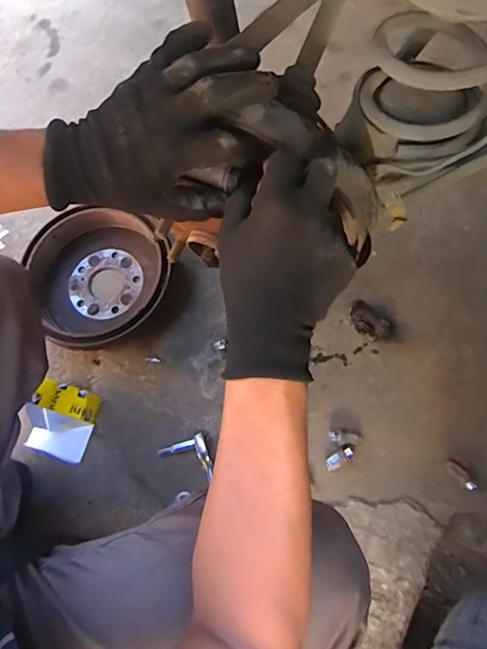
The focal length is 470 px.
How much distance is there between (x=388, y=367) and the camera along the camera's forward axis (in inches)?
29.77

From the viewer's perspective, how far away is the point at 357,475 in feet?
2.39

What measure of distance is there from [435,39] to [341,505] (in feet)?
2.14

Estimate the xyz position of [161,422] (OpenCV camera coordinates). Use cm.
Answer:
(-13.7, 16.3, 78.0)

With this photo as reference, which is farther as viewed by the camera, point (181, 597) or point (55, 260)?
point (55, 260)

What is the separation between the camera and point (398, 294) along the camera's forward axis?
808 mm

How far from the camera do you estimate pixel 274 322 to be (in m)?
0.32

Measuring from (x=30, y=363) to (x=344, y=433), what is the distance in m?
0.46

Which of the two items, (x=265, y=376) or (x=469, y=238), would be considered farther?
(x=469, y=238)

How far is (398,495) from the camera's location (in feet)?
2.33

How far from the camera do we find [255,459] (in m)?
0.32

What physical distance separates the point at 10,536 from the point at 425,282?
0.79 metres

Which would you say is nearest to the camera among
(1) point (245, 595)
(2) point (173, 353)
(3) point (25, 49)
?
(1) point (245, 595)

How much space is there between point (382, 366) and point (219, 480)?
489mm

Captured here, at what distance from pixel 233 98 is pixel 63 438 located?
637 mm

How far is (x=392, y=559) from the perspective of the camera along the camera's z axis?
2.239ft

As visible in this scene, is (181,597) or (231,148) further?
(181,597)

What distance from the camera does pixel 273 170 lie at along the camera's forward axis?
0.32 meters

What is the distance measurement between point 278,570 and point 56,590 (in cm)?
23.4

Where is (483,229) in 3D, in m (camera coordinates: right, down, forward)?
(0.428, -0.169, 0.832)

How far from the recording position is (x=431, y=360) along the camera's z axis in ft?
2.49

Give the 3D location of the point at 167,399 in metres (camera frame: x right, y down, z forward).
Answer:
(-0.130, 0.127, 0.790)

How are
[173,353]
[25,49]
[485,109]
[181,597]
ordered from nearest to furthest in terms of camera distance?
1. [181,597]
2. [485,109]
3. [173,353]
4. [25,49]
